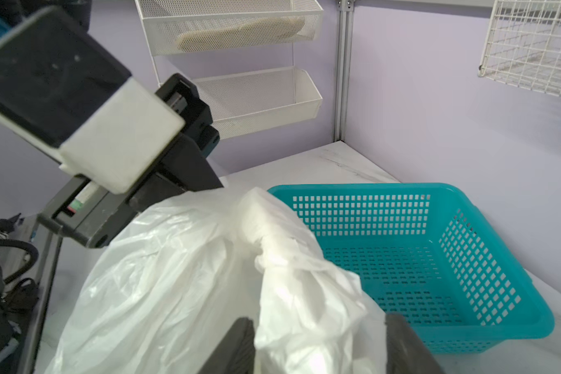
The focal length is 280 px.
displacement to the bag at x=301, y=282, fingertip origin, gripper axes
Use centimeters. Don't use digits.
left by zero centimetres; up by one centimetre; forward by one centimetre
